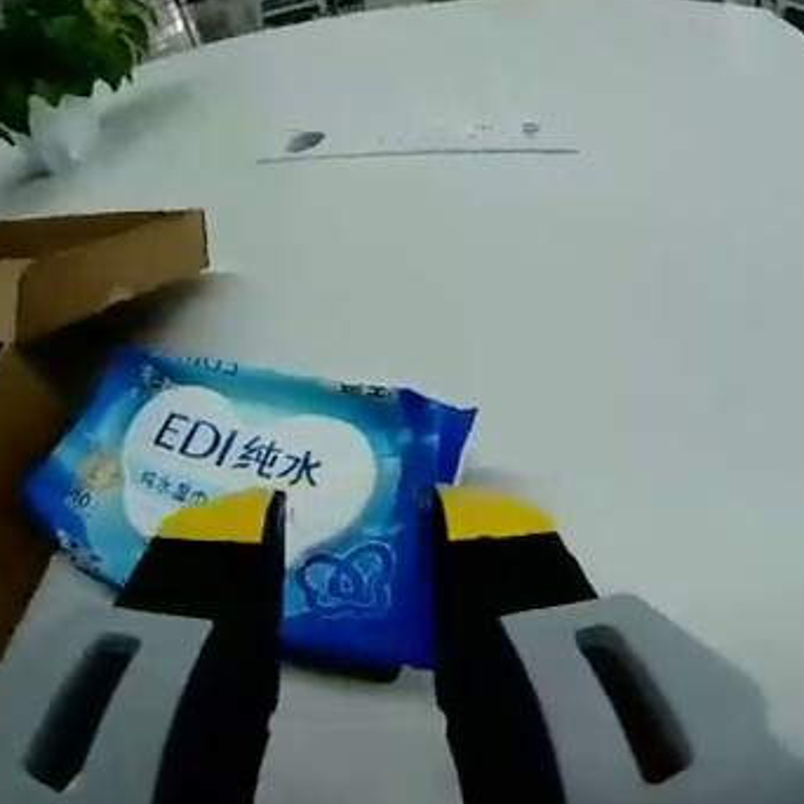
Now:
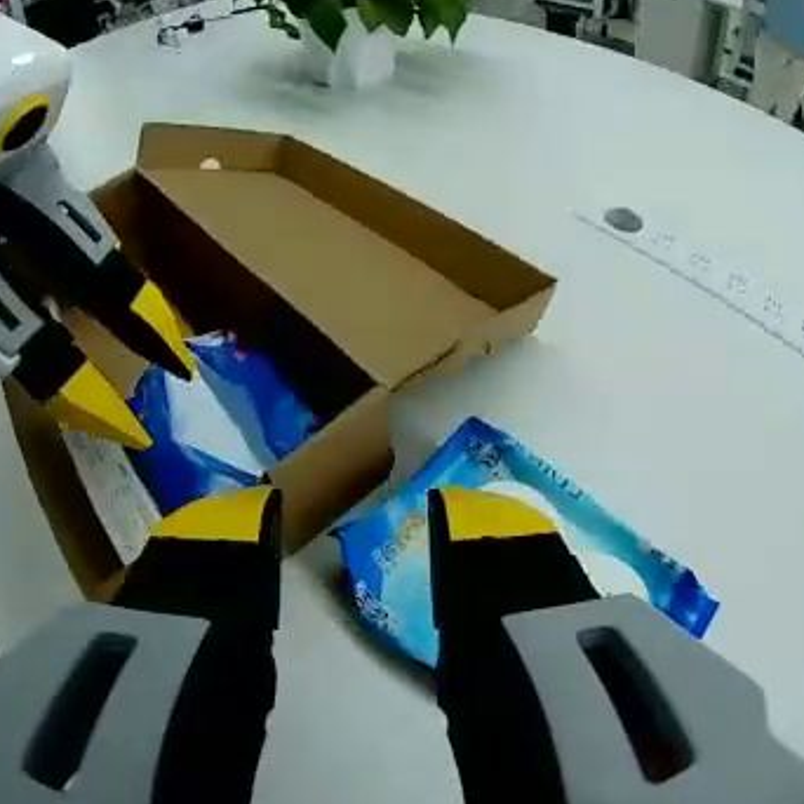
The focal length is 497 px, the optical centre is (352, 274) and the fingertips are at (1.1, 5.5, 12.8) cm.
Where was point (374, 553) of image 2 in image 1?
[67, 502]
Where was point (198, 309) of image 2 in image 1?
out of view
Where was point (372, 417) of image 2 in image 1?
[7, 375]
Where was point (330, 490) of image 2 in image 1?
[6, 452]
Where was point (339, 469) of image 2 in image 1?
[3, 430]
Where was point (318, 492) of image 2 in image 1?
out of view
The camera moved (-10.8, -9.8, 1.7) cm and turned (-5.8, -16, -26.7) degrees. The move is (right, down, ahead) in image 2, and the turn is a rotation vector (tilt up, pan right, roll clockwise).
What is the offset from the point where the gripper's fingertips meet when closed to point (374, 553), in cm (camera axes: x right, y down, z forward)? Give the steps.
In image 1: (67, 502)
Lens distortion: too large to triangulate
Estimated depth ≈ 19.3 cm
Right of the camera ≈ 1.0 cm
Down from the camera ≈ 12.3 cm
Offset = (right, down, depth) - fingertips = (1.0, 12.3, 19.3) - (1.1, 5.5, 12.8) = (-0.1, 6.8, 6.5) cm
Would closing now pinch that exact spot? no
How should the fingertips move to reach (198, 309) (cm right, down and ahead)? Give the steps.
In image 1: out of view, so can't triangulate
Estimated depth ≈ 36.0 cm
Right of the camera ≈ -11.6 cm
Down from the camera ≈ 2.6 cm
Offset = (right, down, depth) - fingertips = (-11.6, 2.6, 36.0) - (1.1, 5.5, 12.8) = (-12.7, -2.9, 23.2) cm
Would closing now pinch that exact spot? no
